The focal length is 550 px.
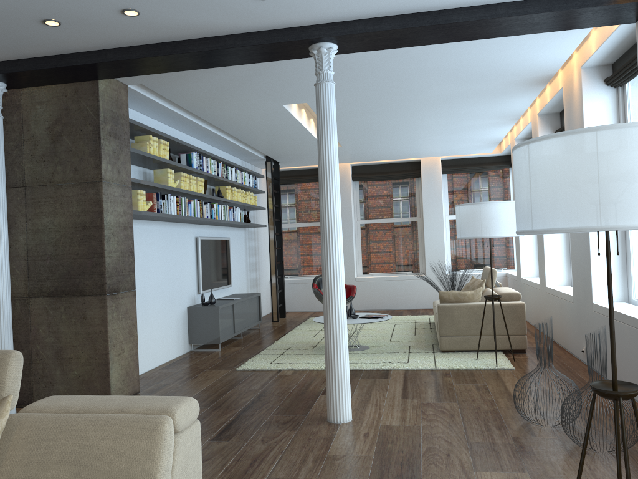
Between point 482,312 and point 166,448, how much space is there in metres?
5.00

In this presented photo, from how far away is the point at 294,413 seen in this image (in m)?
4.50

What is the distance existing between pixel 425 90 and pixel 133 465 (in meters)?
5.02

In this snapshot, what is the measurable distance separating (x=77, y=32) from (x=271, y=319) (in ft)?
23.8

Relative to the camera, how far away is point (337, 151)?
4272 mm

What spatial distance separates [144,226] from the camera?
6.44 metres

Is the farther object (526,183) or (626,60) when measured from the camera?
(626,60)

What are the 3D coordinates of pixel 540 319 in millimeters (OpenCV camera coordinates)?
(3155, 1132, 7871)

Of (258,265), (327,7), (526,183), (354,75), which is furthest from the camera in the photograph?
(258,265)

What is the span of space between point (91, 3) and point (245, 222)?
5.63 m

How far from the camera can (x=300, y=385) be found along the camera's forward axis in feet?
17.7

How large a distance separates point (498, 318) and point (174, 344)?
4009 millimetres

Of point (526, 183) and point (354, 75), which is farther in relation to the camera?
point (354, 75)

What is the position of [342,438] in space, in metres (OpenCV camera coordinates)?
(0.16, 1.39, 3.86)

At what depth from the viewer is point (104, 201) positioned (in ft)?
16.1

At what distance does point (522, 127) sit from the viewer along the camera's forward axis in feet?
28.0

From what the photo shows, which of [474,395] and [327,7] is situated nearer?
[327,7]

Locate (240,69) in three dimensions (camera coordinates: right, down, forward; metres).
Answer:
(-0.72, -1.56, 5.07)

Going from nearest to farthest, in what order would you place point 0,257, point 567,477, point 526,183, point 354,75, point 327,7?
point 526,183 < point 567,477 < point 327,7 < point 0,257 < point 354,75

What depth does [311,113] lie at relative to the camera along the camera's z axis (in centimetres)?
808

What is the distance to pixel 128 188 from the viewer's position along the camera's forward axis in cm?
533

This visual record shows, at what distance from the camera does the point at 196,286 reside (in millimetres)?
7837

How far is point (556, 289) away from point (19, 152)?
623 centimetres
